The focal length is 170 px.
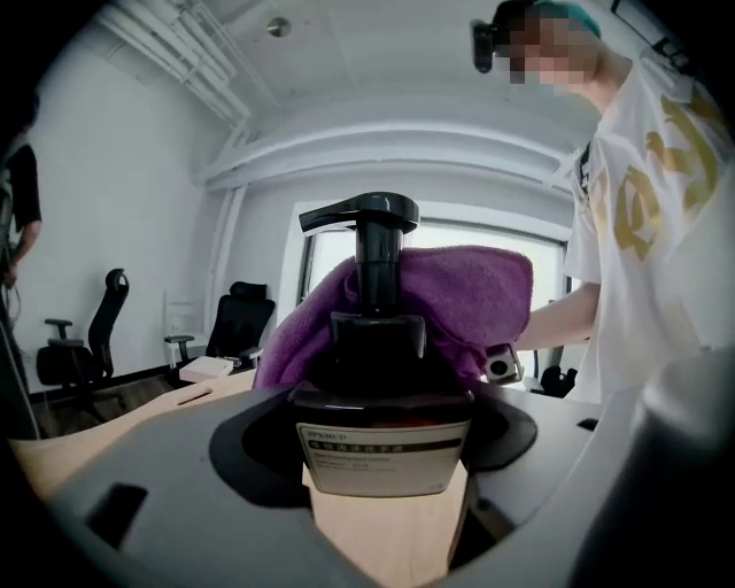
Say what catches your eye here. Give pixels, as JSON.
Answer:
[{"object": "soap dispenser", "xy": [380, 385]}, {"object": "bunched cloth", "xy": [458, 288]}]

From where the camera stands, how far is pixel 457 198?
1069mm

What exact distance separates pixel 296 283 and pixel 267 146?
1142 mm

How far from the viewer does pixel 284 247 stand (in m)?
1.349

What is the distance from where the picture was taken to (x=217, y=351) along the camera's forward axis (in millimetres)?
1012

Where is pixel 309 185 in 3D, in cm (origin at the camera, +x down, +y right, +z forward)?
(-94.9, -55.2, 131.2)

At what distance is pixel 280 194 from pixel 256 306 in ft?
3.402

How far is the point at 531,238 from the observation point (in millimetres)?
1209

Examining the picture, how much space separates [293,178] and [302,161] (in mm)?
392

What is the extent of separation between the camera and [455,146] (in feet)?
2.516

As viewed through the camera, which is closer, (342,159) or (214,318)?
(342,159)

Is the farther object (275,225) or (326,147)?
(275,225)

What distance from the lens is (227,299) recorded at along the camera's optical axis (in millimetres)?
1215

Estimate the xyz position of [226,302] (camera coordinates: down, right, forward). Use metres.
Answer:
(0.068, -1.222, 1.199)

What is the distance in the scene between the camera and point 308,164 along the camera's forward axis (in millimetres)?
1058

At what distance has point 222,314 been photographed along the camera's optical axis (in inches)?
45.18

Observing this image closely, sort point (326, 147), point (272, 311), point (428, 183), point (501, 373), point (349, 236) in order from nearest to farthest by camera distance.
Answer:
point (501, 373) < point (326, 147) < point (428, 183) < point (272, 311) < point (349, 236)

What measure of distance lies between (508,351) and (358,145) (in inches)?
50.70
